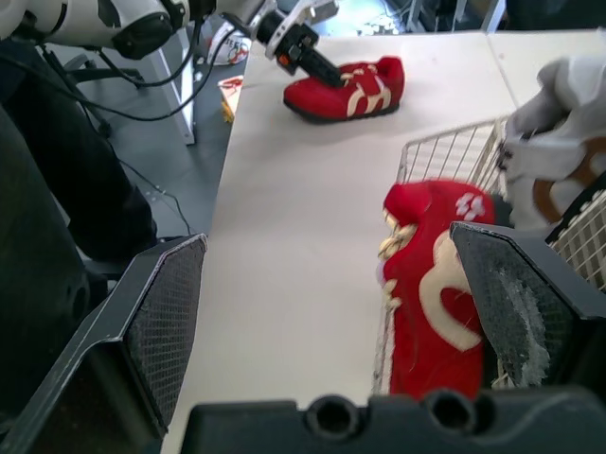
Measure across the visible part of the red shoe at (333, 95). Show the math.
True size: about 15.6 cm
Endpoints: (286, 105), (404, 82)
Apparent size = sqrt((404 - 286)^2 + (105 - 82)^2) = 120 px
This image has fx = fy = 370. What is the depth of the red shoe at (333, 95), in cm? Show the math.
Distance = focal length * true size / apparent size = 370 * 15.6 / 120 = 48.1 cm
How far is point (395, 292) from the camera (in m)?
0.22
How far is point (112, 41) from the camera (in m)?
0.35
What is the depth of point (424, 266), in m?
0.21
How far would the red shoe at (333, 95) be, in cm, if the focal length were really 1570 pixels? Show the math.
Distance = focal length * true size / apparent size = 1570 * 15.6 / 120 = 204.1 cm
